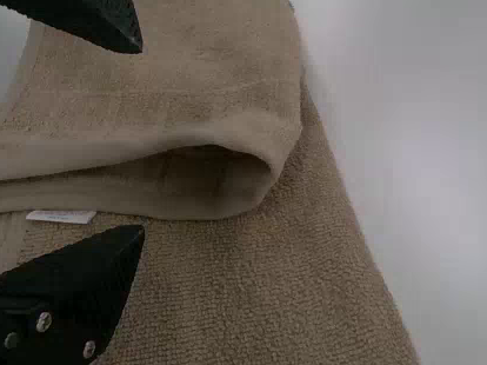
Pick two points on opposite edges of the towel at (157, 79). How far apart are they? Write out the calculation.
Real size ~ 17.0 cm
Opposite edges: (17, 75), (298, 84)
Size in the image = sqrt((298 - 17)**2 + (84 - 75)**2) = 281 px
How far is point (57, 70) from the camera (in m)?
0.281
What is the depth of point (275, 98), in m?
0.252
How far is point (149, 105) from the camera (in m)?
0.261
